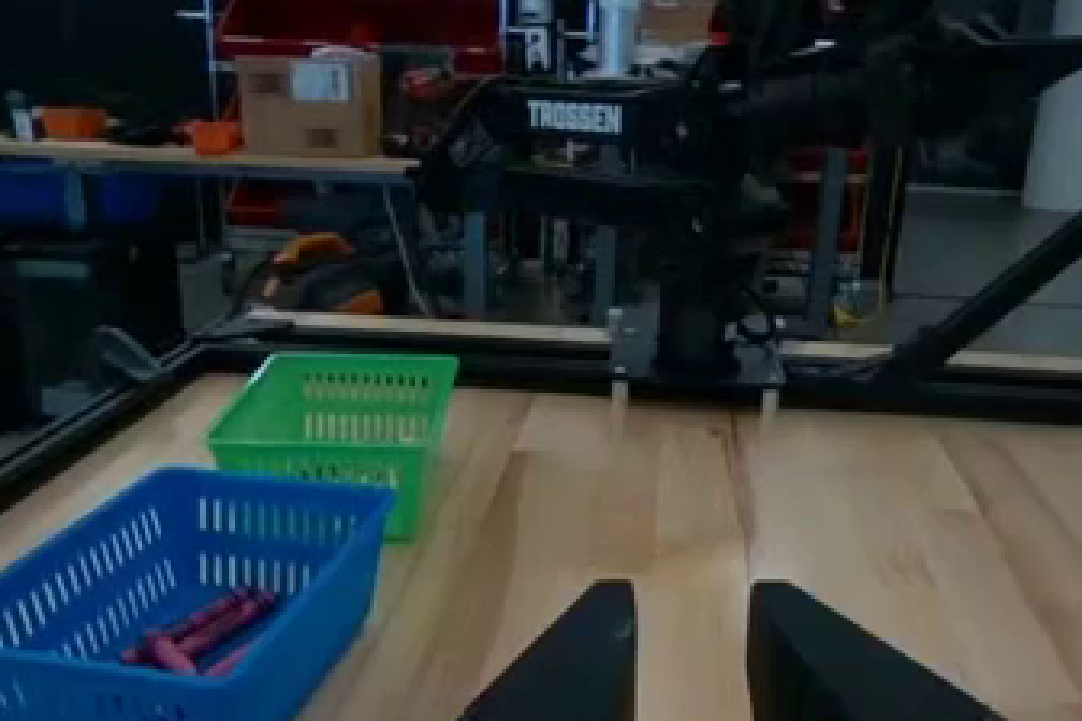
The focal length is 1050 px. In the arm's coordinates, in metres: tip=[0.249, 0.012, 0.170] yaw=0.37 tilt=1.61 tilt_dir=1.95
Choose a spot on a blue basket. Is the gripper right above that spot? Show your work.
Blue basket: at (204, 535)
Going straight down, the gripper lands: below the picture
Error right in the picture ≈ -0.190 m
Error up in the picture ≈ 0.328 m
Picture right, in the arm's axes = (cos(yaw), sin(yaw)) = (cos(0.37), sin(0.37)) = (0.932, 0.362)
Picture up, in the arm's axes = (-sin(yaw), cos(yaw)) = (-0.362, 0.932)
Move = error right · picture right + error up · picture up = -0.190 · (0.932, 0.362) + 0.328 · (-0.362, 0.932) = (-0.296, 0.237) m
Goal = tip + move = (0.249, 0.012) + (-0.296, 0.237) = (-0.047, 0.249) m
Distance to move = √((-0.296)² + 0.237²) = 0.379 m
Lined up (within 0.02 m)? 0.379 ≥ 0.02, so no
